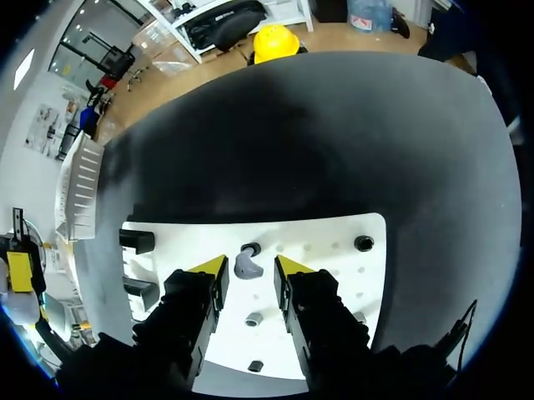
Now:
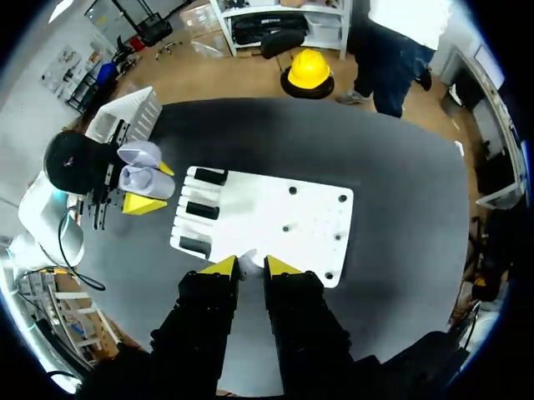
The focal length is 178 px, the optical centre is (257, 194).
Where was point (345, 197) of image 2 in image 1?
[368, 240]
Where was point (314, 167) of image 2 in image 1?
[288, 181]
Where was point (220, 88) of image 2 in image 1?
hidden
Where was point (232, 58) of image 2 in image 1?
[199, 65]
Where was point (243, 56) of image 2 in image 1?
[209, 59]
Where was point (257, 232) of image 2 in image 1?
hidden
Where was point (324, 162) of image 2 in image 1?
[309, 163]
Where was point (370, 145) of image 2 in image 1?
[390, 104]
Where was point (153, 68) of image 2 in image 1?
[128, 100]
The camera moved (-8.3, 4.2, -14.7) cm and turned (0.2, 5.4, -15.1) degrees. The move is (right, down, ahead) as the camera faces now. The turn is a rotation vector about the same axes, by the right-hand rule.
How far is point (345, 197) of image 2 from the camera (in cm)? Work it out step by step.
Match in image 1: (368, 240)
Lens distortion: too large to triangulate
Estimated depth ≈ 25.4 cm
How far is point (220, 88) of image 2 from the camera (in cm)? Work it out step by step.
Match in image 1: hidden, so can't triangulate
Estimated depth ≈ 139.2 cm
